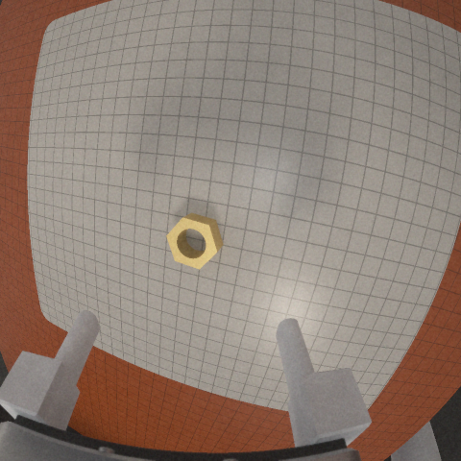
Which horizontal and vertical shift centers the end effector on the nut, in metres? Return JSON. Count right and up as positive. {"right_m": -0.008, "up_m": 0.000}
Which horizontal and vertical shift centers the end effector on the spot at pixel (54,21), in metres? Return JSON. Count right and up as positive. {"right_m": -0.153, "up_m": 0.210}
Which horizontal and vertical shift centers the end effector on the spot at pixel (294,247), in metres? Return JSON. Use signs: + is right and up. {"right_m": 0.068, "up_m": 0.007}
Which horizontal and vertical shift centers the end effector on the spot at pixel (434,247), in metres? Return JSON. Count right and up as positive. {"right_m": 0.171, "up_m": 0.021}
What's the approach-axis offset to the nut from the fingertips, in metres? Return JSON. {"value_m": 0.080}
